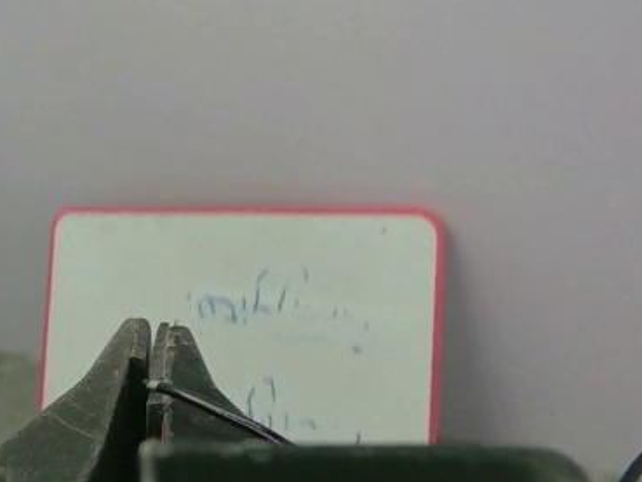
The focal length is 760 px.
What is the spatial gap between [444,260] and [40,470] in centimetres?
63.8

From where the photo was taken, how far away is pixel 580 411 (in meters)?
0.763

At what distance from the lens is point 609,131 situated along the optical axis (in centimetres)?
61.8

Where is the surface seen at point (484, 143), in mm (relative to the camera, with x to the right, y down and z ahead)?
(130, -80, 653)

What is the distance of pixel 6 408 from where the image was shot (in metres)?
0.906

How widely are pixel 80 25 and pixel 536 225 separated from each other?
45.5cm

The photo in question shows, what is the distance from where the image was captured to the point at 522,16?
592mm

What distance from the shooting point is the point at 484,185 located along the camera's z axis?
672 mm

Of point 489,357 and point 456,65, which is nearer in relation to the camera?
point 456,65

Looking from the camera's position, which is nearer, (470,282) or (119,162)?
(470,282)

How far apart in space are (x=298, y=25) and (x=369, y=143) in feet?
0.395

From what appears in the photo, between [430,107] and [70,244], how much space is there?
40.6 centimetres

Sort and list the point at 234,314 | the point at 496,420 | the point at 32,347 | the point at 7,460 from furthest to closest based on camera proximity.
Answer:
the point at 32,347 → the point at 496,420 → the point at 234,314 → the point at 7,460

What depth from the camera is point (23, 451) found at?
7.9 cm

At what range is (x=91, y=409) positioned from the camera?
9.3cm

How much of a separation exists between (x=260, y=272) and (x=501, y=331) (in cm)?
23.1

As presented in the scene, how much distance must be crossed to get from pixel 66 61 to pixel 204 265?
249mm

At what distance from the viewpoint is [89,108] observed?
0.755m

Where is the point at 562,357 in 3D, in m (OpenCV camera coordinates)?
(0.216, 0.107, 0.737)

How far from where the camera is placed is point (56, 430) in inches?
3.39

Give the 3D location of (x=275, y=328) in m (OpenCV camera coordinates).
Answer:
(-0.046, 0.083, 0.726)

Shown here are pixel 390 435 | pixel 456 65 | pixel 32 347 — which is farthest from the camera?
pixel 32 347

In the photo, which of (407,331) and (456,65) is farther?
(407,331)
